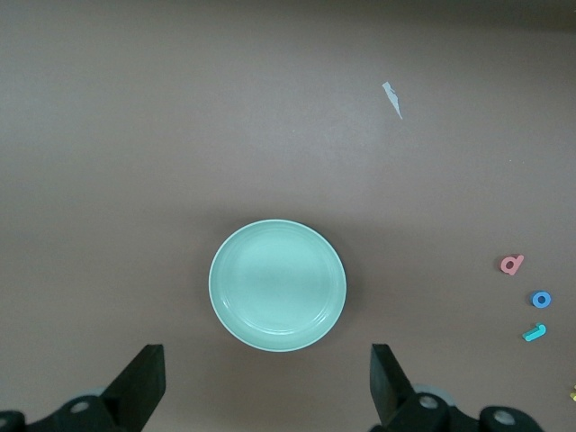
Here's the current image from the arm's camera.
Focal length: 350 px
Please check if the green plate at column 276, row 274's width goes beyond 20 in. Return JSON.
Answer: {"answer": false}
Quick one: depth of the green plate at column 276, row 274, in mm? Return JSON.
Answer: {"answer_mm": 518}
